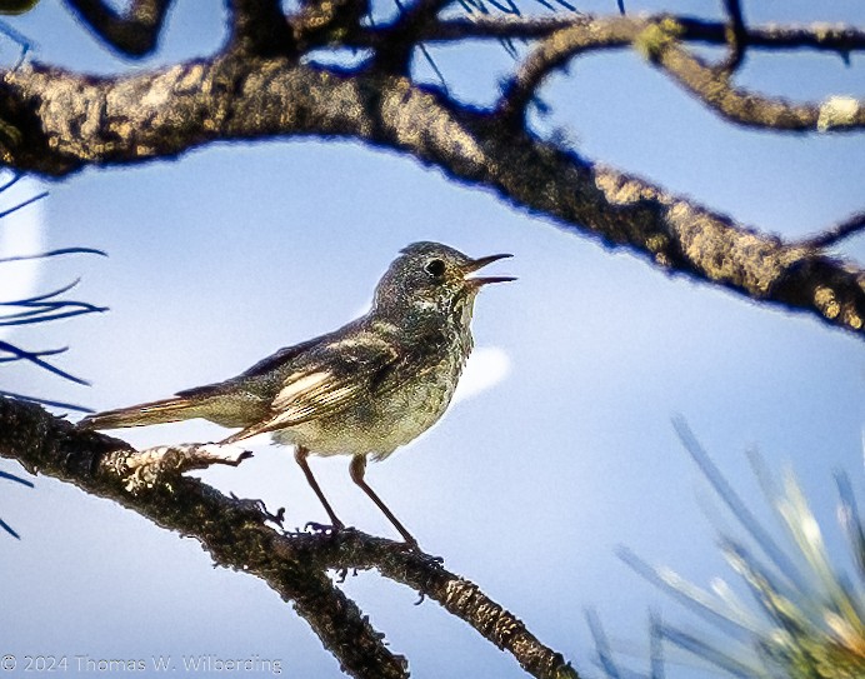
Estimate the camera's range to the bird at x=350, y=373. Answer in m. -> 0.708 meters
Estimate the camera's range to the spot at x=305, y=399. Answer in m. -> 0.685 meters
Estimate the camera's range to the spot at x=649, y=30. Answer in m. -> 0.640 meters
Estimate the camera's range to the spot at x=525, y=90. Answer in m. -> 0.636 meters
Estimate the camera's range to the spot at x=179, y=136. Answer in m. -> 0.669 meters
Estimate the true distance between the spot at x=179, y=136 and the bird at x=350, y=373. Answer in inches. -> 4.1 inches
